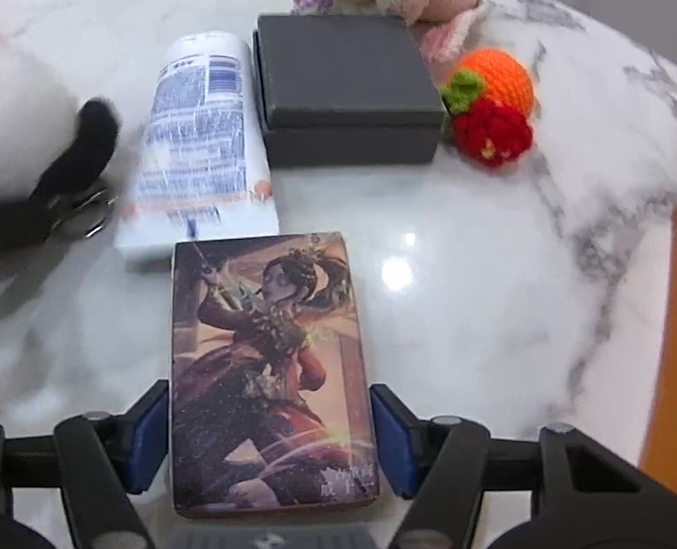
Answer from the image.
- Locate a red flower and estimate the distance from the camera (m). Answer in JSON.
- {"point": [493, 134], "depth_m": 0.211}
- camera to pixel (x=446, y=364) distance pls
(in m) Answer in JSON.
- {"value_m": 0.180}
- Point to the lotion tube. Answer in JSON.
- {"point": [206, 131]}
